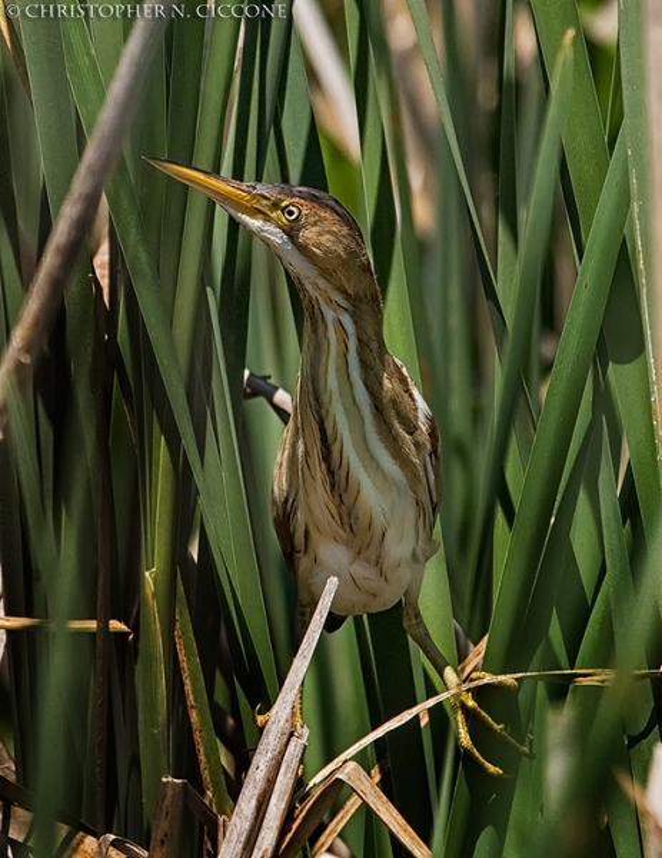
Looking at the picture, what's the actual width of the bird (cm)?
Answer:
5.7 cm.
